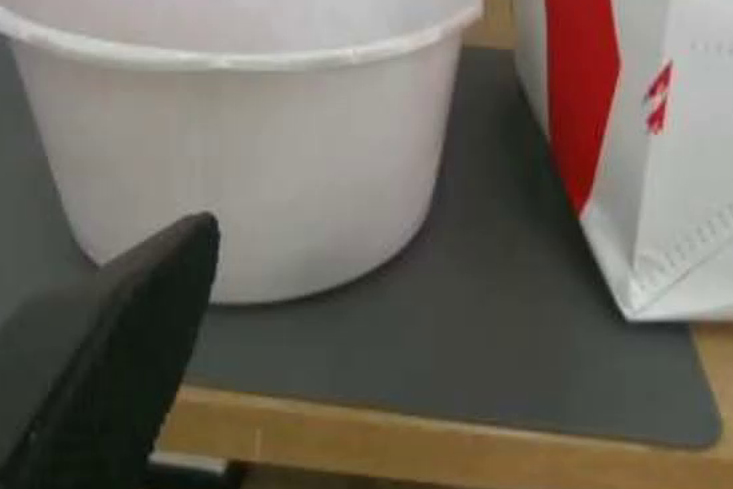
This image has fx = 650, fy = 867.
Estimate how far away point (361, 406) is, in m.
0.23
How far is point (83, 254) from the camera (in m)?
0.31
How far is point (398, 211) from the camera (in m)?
0.30
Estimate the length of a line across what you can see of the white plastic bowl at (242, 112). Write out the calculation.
Physical size ~ 16.7 cm
Edge pixels: (34, 112), (446, 112)
Size in the image = 446 - 34 = 412 px
